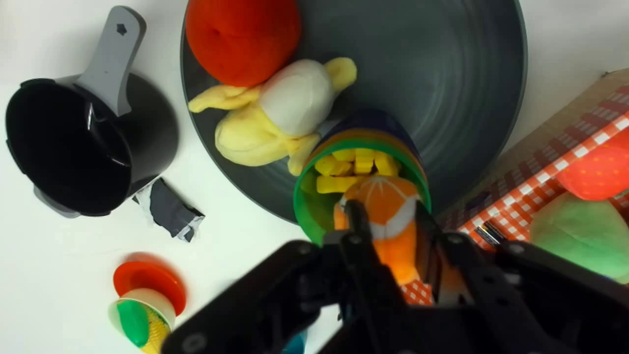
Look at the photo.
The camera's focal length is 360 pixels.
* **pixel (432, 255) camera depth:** 13 centimetres.
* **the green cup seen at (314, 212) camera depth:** 23 centimetres.
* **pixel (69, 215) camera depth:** 33 centimetres.
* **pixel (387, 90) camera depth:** 29 centimetres.
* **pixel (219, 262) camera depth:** 42 centimetres.
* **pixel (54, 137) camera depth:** 33 centimetres.
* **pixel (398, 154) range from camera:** 20 centimetres.
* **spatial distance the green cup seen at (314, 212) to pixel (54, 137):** 26 centimetres.
